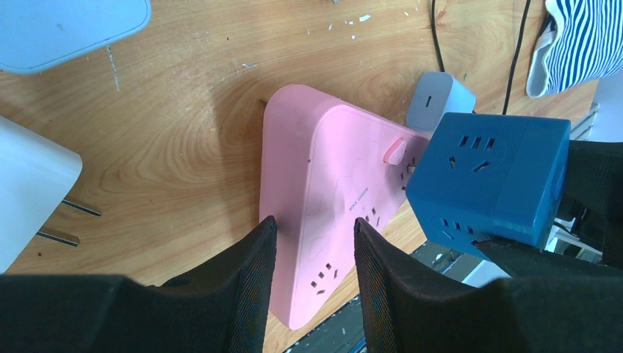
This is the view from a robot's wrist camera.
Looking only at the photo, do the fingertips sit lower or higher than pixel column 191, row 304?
higher

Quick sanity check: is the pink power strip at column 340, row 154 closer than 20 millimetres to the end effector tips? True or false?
false

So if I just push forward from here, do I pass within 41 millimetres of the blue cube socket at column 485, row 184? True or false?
false

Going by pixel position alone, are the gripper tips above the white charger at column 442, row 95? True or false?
false

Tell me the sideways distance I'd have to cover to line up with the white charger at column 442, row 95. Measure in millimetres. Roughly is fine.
right by 84

